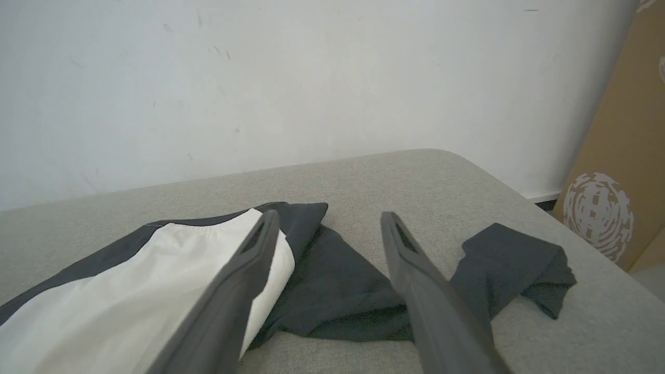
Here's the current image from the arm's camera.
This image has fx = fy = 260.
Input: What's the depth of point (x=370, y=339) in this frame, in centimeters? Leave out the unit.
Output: 19.6
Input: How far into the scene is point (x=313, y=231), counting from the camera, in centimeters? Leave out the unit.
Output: 27.1
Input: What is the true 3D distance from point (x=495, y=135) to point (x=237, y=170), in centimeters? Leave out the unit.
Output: 64.2
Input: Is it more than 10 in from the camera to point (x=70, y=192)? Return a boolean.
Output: True
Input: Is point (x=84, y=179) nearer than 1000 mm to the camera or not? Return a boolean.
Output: True
